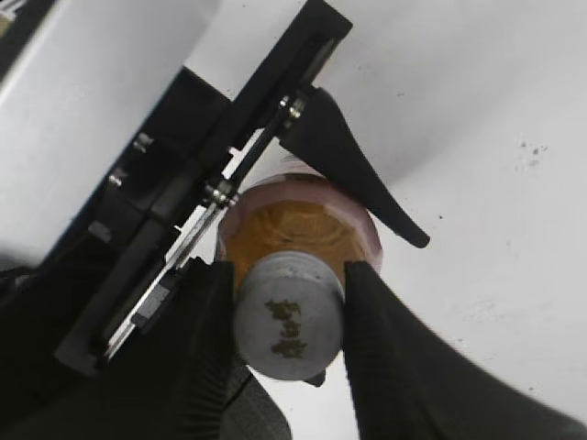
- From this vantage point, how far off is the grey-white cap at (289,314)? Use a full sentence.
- The grey-white cap at (289,314) sits 4.1in from the camera.
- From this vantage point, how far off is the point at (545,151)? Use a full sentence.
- The point at (545,151) sits 12.1in from the camera.
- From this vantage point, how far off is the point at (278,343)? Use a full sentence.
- The point at (278,343) sits 4.2in from the camera.
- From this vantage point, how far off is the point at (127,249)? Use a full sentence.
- The point at (127,249) sits 5.5in from the camera.
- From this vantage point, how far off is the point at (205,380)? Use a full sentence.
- The point at (205,380) sits 3.1in from the camera.
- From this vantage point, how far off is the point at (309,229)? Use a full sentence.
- The point at (309,229) sits 5.5in from the camera.
